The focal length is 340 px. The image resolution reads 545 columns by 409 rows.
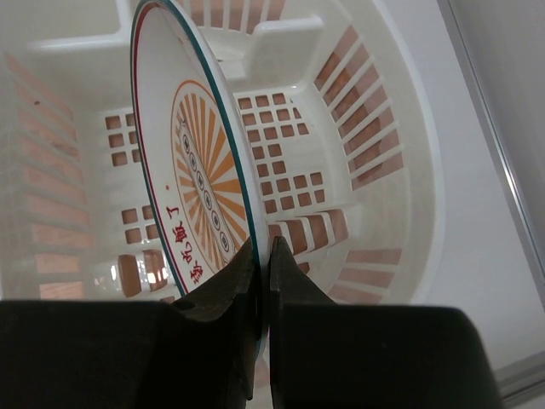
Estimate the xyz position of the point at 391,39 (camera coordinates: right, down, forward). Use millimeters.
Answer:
(94, -138, 281)

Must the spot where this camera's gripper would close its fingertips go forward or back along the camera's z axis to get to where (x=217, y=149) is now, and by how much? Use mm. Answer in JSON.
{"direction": "forward", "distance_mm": 23}

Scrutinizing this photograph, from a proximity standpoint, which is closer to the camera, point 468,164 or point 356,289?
point 356,289

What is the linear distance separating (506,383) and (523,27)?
48.3 cm

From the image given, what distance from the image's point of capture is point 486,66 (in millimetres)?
522

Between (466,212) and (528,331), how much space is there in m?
0.176

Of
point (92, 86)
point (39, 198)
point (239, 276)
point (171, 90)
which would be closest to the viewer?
point (239, 276)

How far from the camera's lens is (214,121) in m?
0.167

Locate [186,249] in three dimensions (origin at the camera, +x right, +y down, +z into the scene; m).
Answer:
(-0.068, 0.034, 0.240)

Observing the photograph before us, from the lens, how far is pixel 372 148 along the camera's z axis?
1.126ft

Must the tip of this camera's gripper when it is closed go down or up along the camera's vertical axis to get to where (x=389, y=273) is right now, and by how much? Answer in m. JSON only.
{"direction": "down", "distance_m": 0.042}

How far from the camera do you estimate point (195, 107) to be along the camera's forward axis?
0.595 feet

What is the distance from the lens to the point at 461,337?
32 millimetres

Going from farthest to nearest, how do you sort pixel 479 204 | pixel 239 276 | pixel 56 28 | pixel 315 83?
pixel 479 204, pixel 315 83, pixel 56 28, pixel 239 276

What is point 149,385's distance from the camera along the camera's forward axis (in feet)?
0.105

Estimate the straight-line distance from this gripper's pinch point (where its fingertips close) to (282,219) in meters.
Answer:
0.239

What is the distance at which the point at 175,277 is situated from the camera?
24.8 cm

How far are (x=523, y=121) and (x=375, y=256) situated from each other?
1.210 ft

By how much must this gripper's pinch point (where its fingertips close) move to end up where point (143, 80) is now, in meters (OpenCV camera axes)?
(-0.079, -0.095, 0.058)

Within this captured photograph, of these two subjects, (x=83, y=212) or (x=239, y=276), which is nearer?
(x=239, y=276)

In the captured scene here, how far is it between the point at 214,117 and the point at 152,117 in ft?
0.264

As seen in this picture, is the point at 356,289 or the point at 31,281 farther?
the point at 356,289

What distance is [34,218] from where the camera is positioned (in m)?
0.239

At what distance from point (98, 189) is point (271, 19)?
0.859 feet

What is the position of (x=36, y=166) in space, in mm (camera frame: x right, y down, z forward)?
(-189, -28, 256)

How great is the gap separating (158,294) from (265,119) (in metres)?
0.232

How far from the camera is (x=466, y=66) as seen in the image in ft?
1.681
